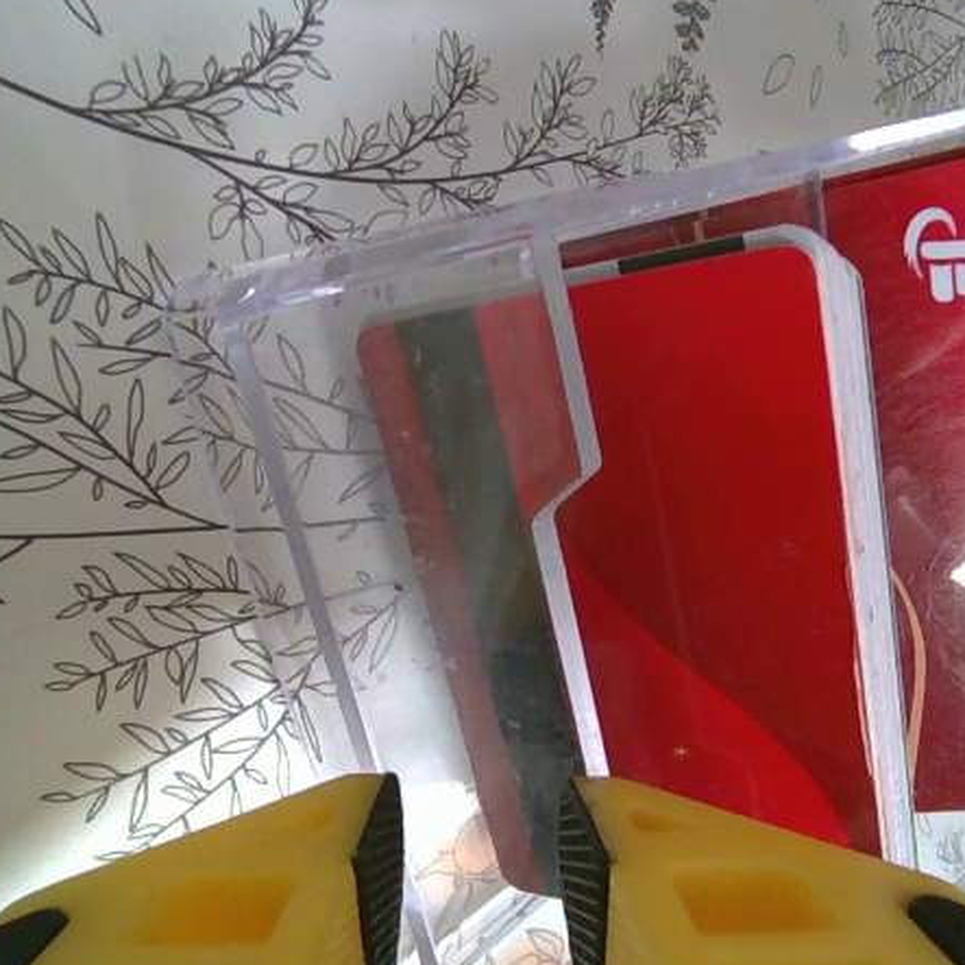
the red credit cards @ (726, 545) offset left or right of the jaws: 0.025 m right
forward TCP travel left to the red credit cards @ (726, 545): 0.009 m
